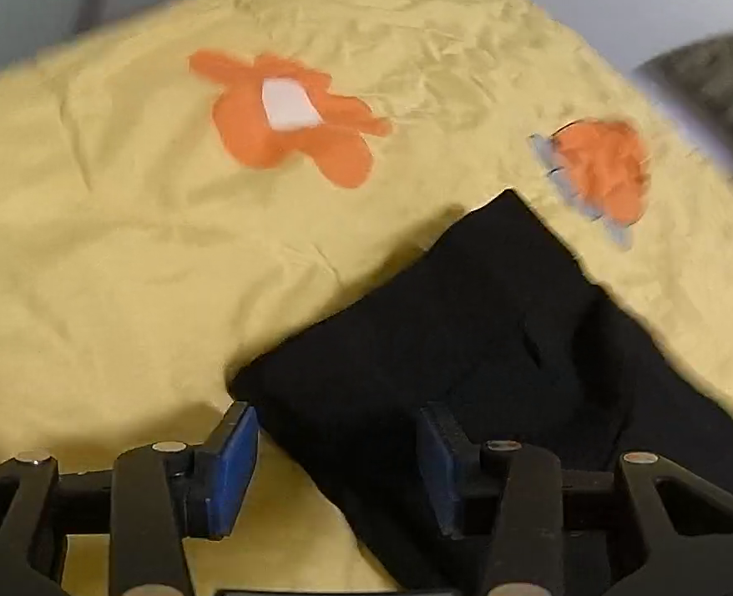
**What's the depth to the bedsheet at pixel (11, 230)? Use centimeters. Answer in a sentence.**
That's 16.5 cm.

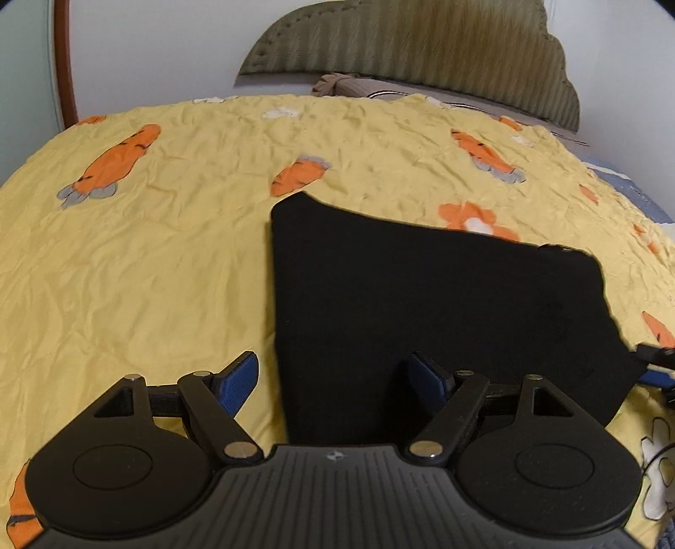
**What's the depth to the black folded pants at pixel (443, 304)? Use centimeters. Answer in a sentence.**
That's 19.9 cm.

